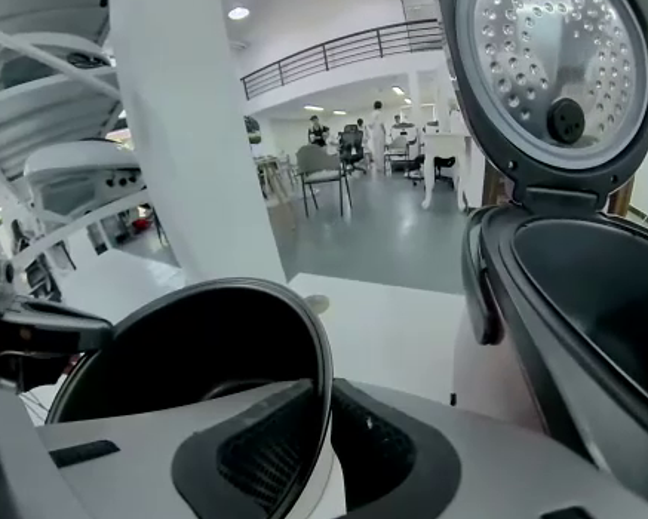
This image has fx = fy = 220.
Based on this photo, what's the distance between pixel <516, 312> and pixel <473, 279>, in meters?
0.042 meters
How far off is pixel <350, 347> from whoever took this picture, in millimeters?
296 millimeters
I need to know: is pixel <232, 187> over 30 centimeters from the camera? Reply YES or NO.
YES
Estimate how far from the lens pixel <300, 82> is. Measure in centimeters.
484.7 centimeters
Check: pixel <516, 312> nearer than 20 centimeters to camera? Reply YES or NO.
YES
